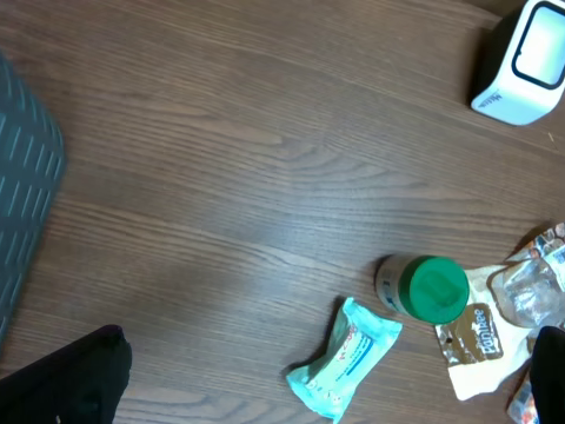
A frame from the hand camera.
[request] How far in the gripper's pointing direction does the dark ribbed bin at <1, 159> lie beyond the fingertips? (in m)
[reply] 0.169 m
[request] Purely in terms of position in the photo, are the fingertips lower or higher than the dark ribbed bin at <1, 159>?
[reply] lower
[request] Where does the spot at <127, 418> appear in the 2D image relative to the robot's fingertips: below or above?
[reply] below
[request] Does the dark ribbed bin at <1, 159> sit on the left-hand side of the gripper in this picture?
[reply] yep
